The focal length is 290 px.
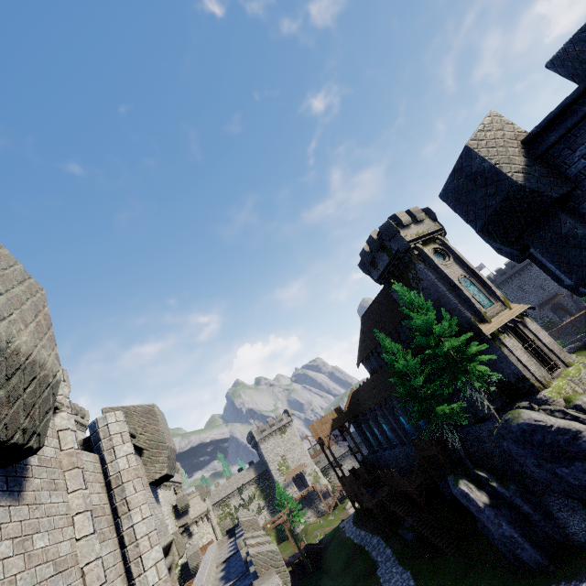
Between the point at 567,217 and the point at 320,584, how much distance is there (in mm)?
48878

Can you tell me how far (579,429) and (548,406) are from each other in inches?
103

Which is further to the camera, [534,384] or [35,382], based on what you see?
[534,384]

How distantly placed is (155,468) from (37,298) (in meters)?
6.02

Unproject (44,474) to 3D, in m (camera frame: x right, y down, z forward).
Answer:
(-2.58, 1.89, 3.04)

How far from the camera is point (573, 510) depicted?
20125mm

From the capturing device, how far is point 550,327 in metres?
66.2

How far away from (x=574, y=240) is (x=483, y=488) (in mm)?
26816

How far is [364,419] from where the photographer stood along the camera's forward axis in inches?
1741

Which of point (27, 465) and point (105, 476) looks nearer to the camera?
point (27, 465)

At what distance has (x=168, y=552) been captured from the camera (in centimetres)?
677

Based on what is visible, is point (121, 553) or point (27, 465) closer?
point (27, 465)

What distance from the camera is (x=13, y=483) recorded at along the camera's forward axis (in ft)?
8.37

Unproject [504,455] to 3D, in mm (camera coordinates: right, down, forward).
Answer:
(15959, 12290, 22156)

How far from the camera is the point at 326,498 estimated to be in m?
66.6

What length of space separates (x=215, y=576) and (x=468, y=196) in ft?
106

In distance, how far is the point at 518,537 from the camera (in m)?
20.8

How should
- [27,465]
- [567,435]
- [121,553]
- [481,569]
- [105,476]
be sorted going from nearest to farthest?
[27,465] → [121,553] → [105,476] → [567,435] → [481,569]

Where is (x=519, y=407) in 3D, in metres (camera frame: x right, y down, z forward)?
(16.97, 8.60, 21.94)

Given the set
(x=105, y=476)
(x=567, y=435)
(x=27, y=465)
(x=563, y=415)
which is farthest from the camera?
(x=563, y=415)

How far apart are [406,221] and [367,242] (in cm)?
453

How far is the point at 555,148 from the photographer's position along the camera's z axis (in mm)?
5145

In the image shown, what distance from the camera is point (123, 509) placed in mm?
5473
